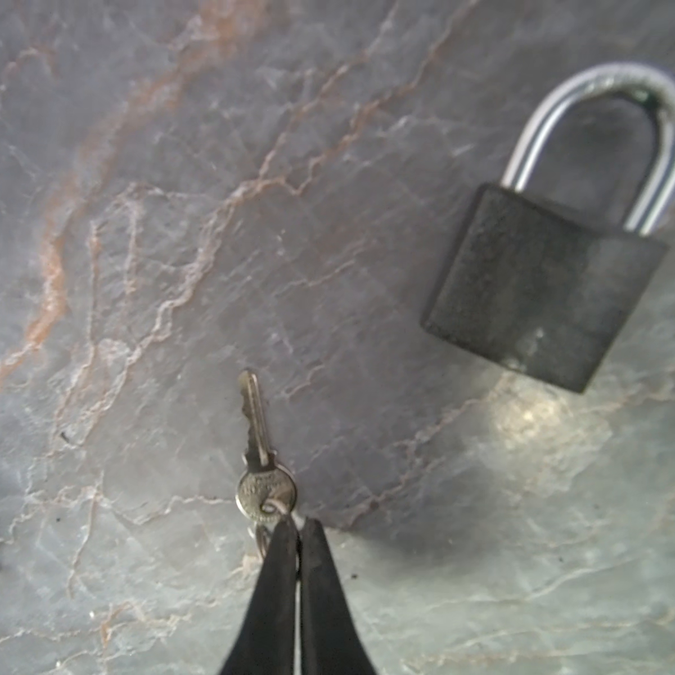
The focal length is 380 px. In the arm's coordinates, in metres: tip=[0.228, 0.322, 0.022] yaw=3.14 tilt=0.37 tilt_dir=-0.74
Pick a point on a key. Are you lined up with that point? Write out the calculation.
Key: pixel (257, 428)
Going straight down, the gripper lands at: (301, 513)
Offset right in the picture ≈ -0.012 m
Offset up in the picture ≈ 0.022 m
Picture right, in the arm's axes = (cos(yaw), sin(yaw)) = (cos(3.14), sin(3.14)) = (-1.000, 0.002)
Picture up, in the arm's axes = (-sin(yaw), cos(yaw)) = (-0.002, -1.000)
Move = offset right × picture right + offset up × picture up = -0.012 × (-1.000, 0.002) + 0.022 × (-0.002, -1.000) = (0.012, -0.022) m
Goal = tip + move = (0.228, 0.322) + (0.012, -0.022) = (0.240, 0.300) m
Length of the move = √(0.012² + (-0.022)²) = 0.025 m
Lined up (within 0.02 m)? 0.025 ≥ 0.02, so no
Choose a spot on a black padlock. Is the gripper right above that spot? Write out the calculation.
Black padlock: pixel (539, 285)
Going straight down, the gripper lands at: (301, 513)
Offset right in the picture ≈ 0.047 m
Offset up in the picture ≈ 0.061 m
Picture right, in the arm's axes = (cos(yaw), sin(yaw)) = (cos(3.14), sin(3.14)) = (-1.000, 0.002)
Picture up, in the arm's axes = (-sin(yaw), cos(yaw)) = (-0.002, -1.000)
Move = offset right × picture right + offset up × picture up = 0.047 × (-1.000, 0.002) + 0.061 × (-0.002, -1.000) = (-0.047, -0.061) m
Goal = tip + move = (0.228, 0.322) + (-0.047, -0.061) = (0.181, 0.261) m
Length of the move = √((-0.047)² + (-0.061)²) = 0.077 m
Lined up (within 0.02 m)? 0.077 ≥ 0.02, so no
